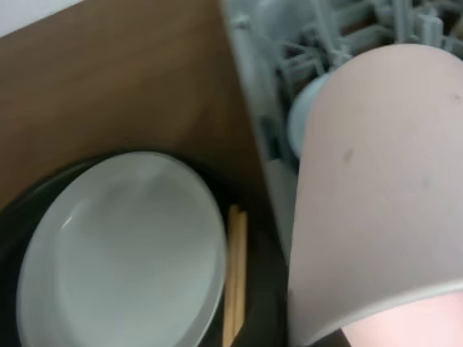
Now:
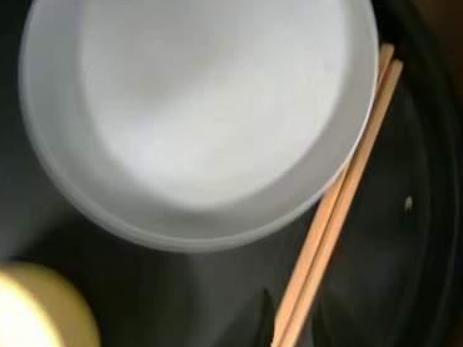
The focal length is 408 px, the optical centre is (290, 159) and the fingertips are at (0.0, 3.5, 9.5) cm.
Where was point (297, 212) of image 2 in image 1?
[203, 334]
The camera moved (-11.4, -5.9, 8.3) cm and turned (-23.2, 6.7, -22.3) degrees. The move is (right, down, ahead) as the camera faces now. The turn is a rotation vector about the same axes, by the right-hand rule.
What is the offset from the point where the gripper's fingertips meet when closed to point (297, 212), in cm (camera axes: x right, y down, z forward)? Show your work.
In image 1: (203, 334)
Lens distortion: small
With the camera's turn undone = (203, 334) rotated by (23.2, -6.7, 22.3) degrees = (132, 113)
Parallax in x = 132 − 297 = -165 px
Pixels from centre = 132 − 290 = -158 px
Depth = (focal length × move right − pixels from centre × move ahead) / parallax = (408 × (-11.4) − (-158) × 8.3) / (-165) = (-4651.2 − (-1311.4)) / (-165) = -3339.8 / (-165) = 20.2 cm
Right of the camera = (x − centre x) × depth / focal length = (297 − 290) × 20.2 / 408 = 0.3 cm
Down from the camera = (y − centre y) × depth / focal length = (212 − 159) × 20.2 / 408 = 2.6 cm
Offset = (right, down, depth) − fingertips = (0.3, 2.6, 20.2) − (0.0, 3.5, 9.5) = (0.3, -0.9, 10.7) cm
Between the fingers? no
